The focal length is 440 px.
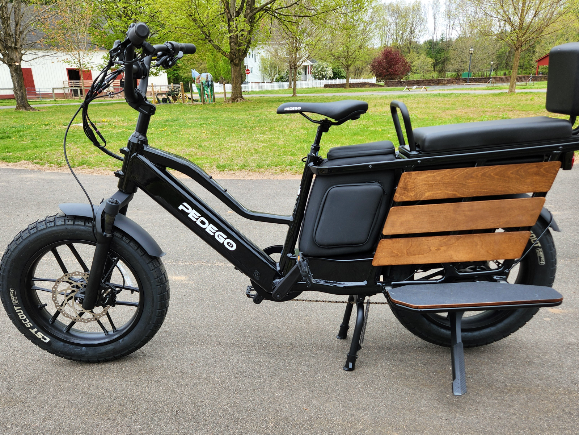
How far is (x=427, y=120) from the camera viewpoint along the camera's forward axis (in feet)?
42.0

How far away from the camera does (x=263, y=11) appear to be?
21.6m

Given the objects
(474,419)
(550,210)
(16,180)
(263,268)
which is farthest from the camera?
(16,180)

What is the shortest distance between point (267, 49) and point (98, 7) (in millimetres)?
22634

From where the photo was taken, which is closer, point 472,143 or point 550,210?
point 472,143

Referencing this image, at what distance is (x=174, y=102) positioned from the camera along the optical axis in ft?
89.4

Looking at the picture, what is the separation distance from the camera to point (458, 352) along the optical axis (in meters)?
2.29

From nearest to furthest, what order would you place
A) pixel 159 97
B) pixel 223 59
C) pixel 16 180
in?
pixel 16 180, pixel 159 97, pixel 223 59

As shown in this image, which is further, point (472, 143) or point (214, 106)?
point (214, 106)

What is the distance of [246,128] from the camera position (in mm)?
12350

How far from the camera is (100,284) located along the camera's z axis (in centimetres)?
244

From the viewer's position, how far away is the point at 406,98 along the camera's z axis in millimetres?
21814

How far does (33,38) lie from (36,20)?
65.0ft

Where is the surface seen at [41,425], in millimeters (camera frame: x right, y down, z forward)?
(-1150, 964, 2047)

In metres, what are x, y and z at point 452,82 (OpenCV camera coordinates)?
(16.24, -13.43, 44.17)

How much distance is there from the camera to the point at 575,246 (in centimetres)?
411

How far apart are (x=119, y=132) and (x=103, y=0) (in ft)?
59.3

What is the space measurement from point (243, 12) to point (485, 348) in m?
22.3

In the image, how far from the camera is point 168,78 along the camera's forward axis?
146 ft

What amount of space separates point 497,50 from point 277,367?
185 feet

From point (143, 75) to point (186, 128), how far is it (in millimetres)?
10688

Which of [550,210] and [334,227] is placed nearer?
[334,227]

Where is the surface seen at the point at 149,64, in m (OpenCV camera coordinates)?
(-0.73, -0.80, 2.31)
